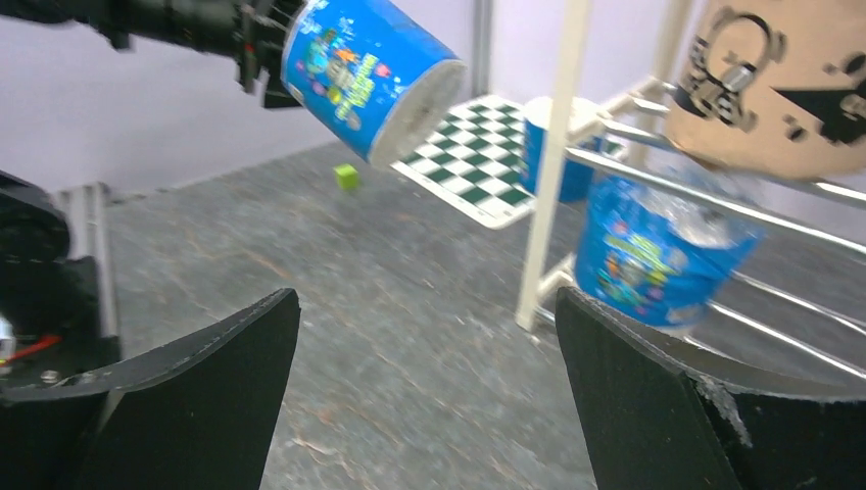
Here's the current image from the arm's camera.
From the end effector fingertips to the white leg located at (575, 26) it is 19.6 centimetres.
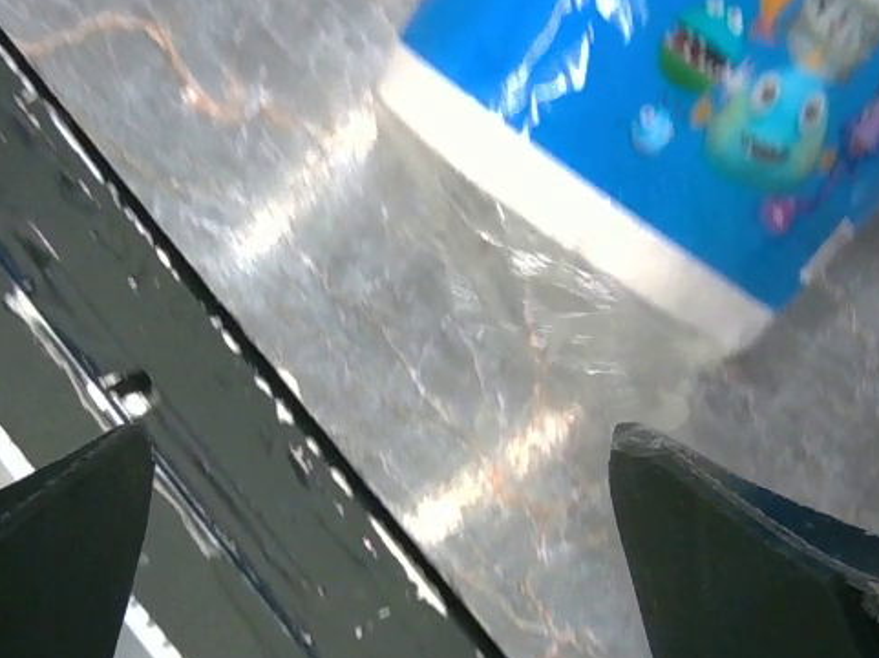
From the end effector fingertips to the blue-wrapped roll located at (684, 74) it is 8.4 centimetres.
